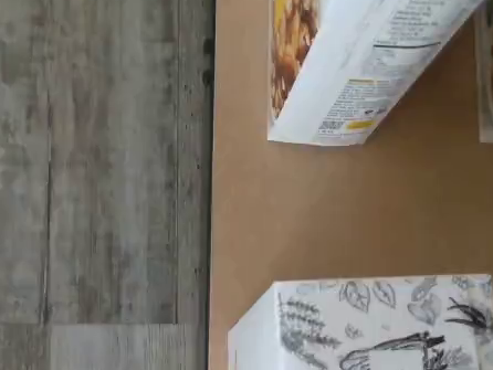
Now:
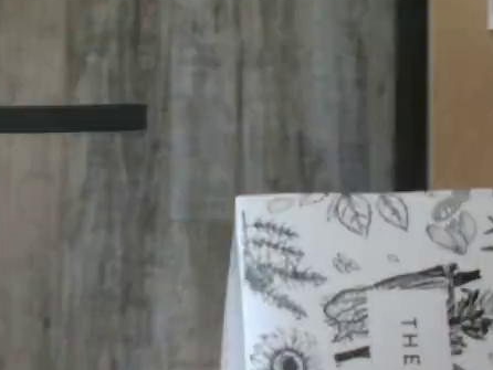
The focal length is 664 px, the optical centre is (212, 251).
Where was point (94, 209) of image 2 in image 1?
out of view
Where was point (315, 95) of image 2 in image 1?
[126, 197]
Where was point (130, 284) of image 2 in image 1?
out of view
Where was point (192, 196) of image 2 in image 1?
out of view
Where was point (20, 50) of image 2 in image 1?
out of view
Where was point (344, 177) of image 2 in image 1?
[152, 276]
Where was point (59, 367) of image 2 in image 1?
out of view
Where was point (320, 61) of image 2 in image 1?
[131, 164]
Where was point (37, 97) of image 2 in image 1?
out of view
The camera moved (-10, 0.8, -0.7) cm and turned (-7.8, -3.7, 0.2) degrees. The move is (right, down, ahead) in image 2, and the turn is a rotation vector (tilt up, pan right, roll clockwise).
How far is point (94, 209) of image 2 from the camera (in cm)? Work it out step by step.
Same point in image 1: out of view, so can't triangulate
Depth by eye ≈ 44.9 cm
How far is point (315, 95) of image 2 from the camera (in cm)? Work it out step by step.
Same point in image 1: (126, 197)
Lens distortion: small
Without the rotation = (126, 197) rotated by (7.8, 3.7, -0.2) degrees = (168, 105)
Parallax in x = 168 - 315 = -147 px
Pixels from centre = 168 - 212 = -44 px
Depth = (focal length × move right - pixels from centre × move ahead) / parallax = (664 × (-10) - (-44) × (-0.7)) / (-147) = (-6640 - 30.8) / (-147) = -6670.8 / (-147) = 45.4 cm
